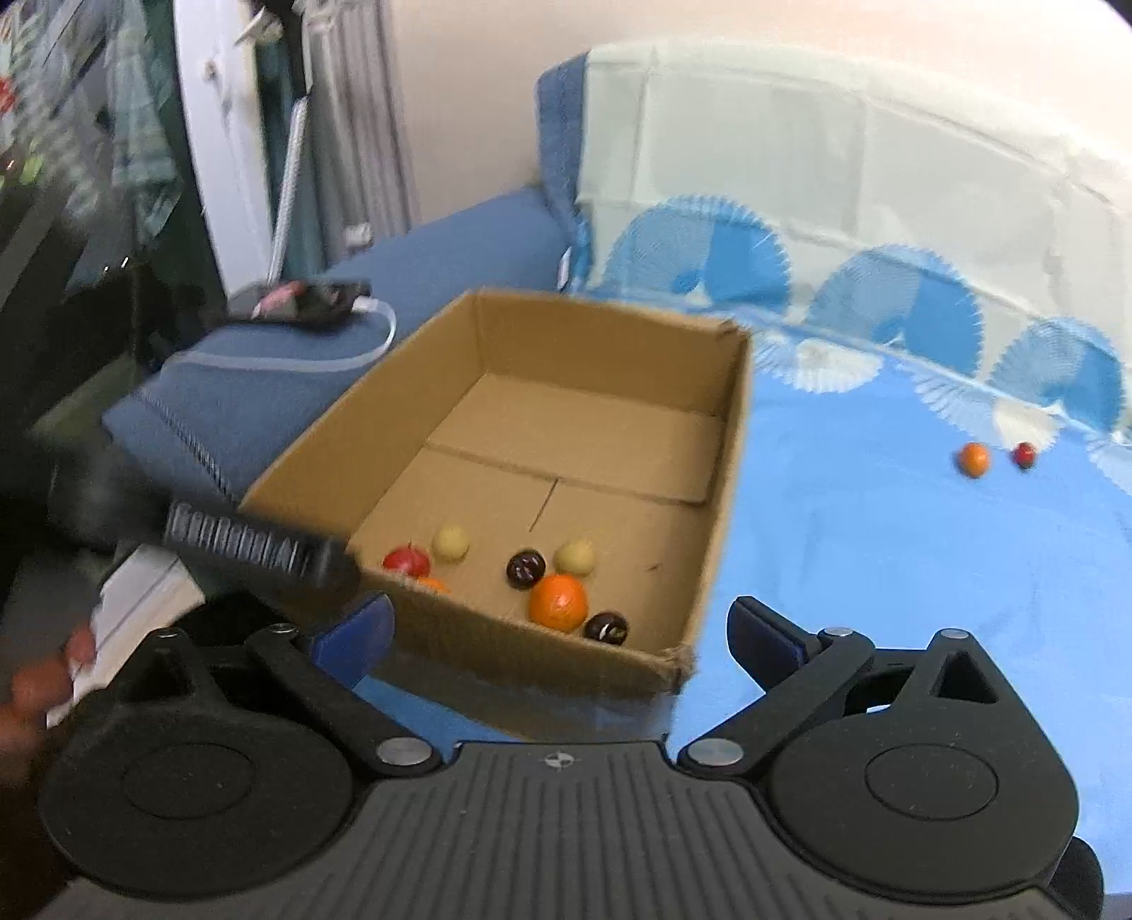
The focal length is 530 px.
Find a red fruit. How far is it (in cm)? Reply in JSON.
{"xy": [410, 560], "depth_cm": 35.6}
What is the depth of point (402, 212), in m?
1.028
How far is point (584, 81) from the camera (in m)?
0.625
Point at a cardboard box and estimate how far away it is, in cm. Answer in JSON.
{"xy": [528, 420], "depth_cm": 51.5}
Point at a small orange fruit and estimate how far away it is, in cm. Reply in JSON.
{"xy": [973, 458], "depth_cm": 45.1}
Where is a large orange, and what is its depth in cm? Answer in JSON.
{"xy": [559, 605], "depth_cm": 31.6}
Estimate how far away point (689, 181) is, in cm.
63.9
